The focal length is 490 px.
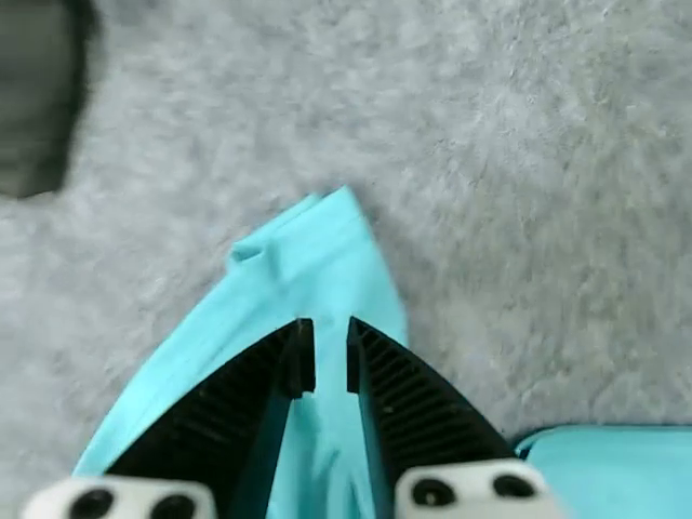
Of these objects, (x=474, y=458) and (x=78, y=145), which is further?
(x=78, y=145)

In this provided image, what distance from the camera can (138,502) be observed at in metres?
0.072

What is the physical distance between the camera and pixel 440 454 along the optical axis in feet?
0.270

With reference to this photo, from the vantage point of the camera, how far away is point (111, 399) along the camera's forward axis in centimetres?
22.6

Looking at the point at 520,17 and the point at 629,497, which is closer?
the point at 520,17

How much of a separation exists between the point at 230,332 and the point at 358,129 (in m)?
0.091

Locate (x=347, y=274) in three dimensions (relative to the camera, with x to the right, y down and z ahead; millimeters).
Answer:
(5, 8, 183)

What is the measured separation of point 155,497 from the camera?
0.072 metres

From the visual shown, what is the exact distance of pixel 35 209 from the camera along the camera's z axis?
0.191 m

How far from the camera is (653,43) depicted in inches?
6.12

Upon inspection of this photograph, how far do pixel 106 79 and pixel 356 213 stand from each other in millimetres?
100

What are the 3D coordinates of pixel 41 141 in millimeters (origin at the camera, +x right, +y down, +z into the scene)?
(-100, -38, 169)

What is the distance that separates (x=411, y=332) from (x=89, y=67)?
6.22 inches

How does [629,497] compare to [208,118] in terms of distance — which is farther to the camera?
[629,497]

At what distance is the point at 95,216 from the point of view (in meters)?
0.193

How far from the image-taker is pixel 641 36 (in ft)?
0.510

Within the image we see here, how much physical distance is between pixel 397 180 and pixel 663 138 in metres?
0.091

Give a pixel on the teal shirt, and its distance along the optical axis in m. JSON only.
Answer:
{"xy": [313, 271], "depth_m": 0.185}
